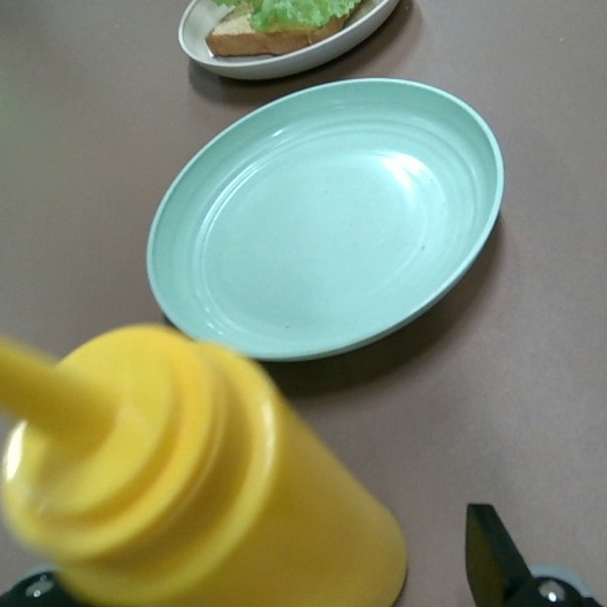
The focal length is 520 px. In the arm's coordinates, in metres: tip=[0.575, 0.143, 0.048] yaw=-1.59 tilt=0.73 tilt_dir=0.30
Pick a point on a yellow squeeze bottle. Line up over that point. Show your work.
Yellow squeeze bottle: at (163, 473)
Spot straight below the gripper: (318, 513)
Gap right in the image ~ 0.009 m, after correcting for the viewing angle (in raw pixels, the point is left of the landing spot)
Gap up in the image ~ -0.016 m, after correcting for the viewing angle (in raw pixels, the point is above the landing spot)
Image right, in the arm's axes = (cos(yaw), sin(yaw)) = (cos(-1.59), sin(-1.59)) = (-0.019, -1.000)
Image up, in the arm's axes = (-sin(yaw), cos(yaw)) = (1.000, -0.019)
Move = gap right * image right + gap up * image up = 0.009 * (-0.019, -1.000) + (-0.016) * (1.000, -0.019) = (-0.016, -0.009) m
Target = tip + move = (0.575, 0.143) + (-0.016, -0.009) = (0.559, 0.134) m
Distance to move = sqrt((-0.016)**2 + (-0.009)**2) = 0.018 m
Lined up before moving (within 0.02 m)? 0.018 < 0.02, so yes
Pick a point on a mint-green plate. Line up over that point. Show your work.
Mint-green plate: at (336, 211)
Spot straight below the gripper: (318, 513)
Gap right in the image ~ -0.009 m, after correcting for the viewing angle (in raw pixels, the point is right of the landing spot)
Gap up in the image ~ 0.179 m
Image right, in the arm's axes = (cos(yaw), sin(yaw)) = (cos(-1.59), sin(-1.59)) = (-0.019, -1.000)
Image up, in the arm's axes = (-sin(yaw), cos(yaw)) = (1.000, -0.019)
Move = gap right * image right + gap up * image up = -0.009 * (-0.019, -1.000) + 0.179 * (1.000, -0.019) = (0.179, 0.006) m
Target = tip + move = (0.575, 0.143) + (0.179, 0.006) = (0.754, 0.149) m
Distance to move = sqrt(0.179**2 + 0.006**2) = 0.179 m
Lined up before moving (within 0.02 m)? 0.179 >= 0.02, so no
